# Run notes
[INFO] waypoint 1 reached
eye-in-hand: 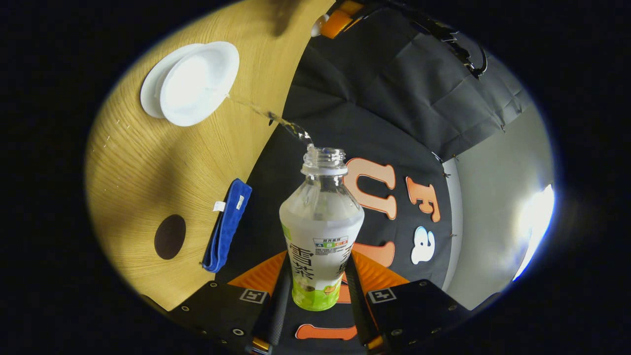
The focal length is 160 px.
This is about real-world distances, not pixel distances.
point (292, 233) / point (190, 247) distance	37.3 centimeters
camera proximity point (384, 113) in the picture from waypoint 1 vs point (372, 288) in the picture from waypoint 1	Point (372, 288) in the picture from waypoint 1
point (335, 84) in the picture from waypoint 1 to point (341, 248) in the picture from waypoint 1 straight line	90.5 centimeters
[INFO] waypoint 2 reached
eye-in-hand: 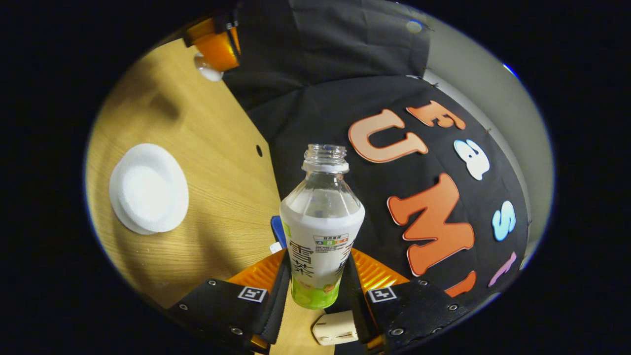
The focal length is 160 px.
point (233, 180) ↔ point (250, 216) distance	10.9 centimeters
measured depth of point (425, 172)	48.1 centimeters
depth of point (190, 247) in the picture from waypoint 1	26.2 centimeters
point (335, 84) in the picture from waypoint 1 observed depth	71.2 centimeters
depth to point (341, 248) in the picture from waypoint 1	8.7 centimeters
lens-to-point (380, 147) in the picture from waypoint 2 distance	56.2 centimeters
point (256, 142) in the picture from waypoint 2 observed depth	60.7 centimeters
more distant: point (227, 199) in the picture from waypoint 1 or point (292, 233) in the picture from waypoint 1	Point (227, 199) in the picture from waypoint 1
